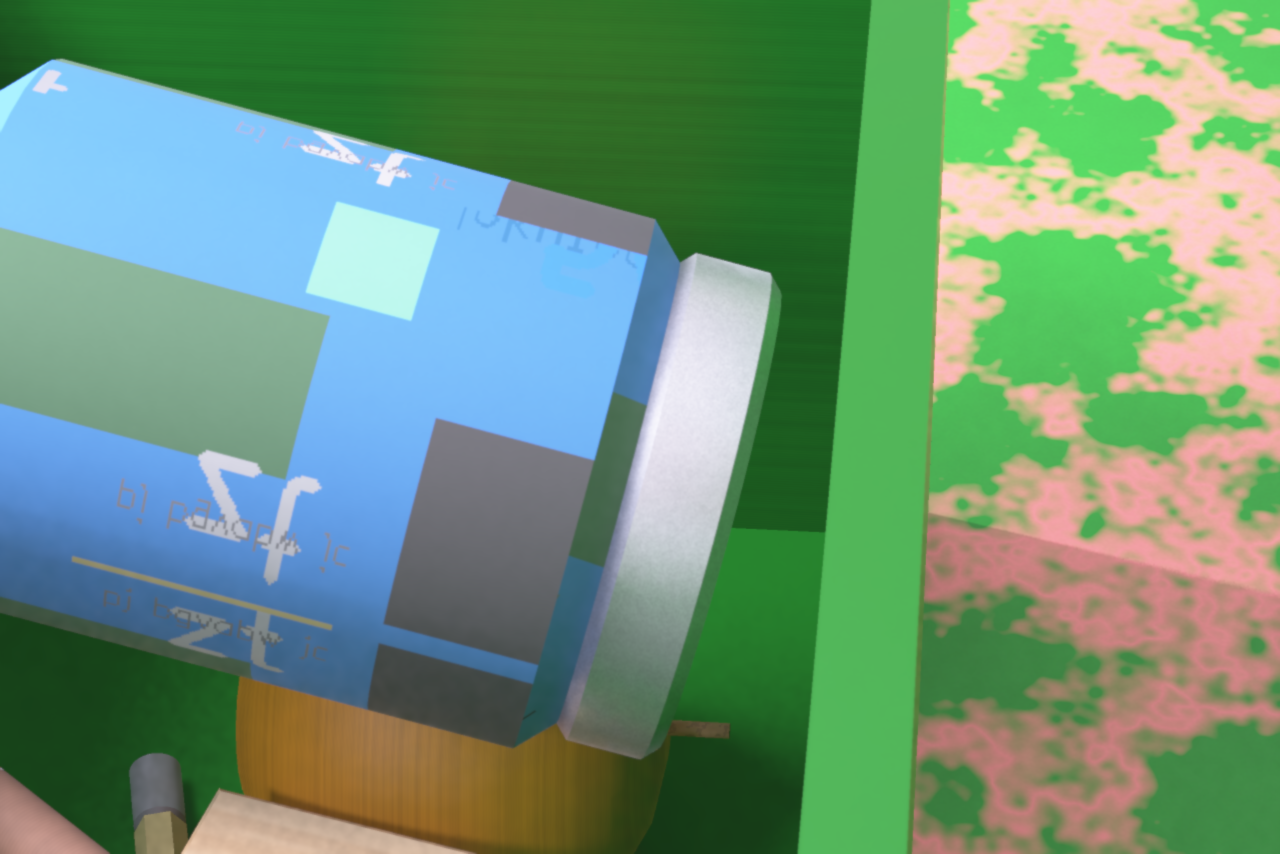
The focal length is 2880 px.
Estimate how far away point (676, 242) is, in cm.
52.5
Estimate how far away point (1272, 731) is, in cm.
52.7
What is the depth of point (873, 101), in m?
0.39
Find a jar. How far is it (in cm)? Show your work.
Pixel: (361, 415)
Opposite edges: (267, 682), (407, 152)
Span in the image = sqrt((407 - 267)^2 + (682 - 152)^2) = 548 px
Physical span: about 7.6 cm
Distance from the camera = focal length * physical span / span in the image = 2880 * 7.6 / 548 = 39.9 cm
